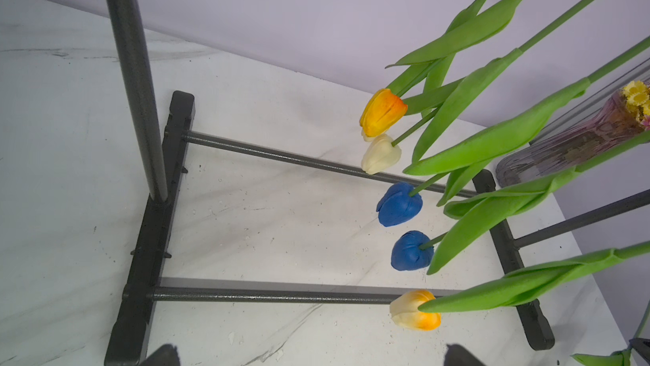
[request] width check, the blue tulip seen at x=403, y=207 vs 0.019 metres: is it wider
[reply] Yep
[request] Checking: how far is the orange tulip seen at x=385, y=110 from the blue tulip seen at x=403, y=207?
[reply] Around 0.086 metres
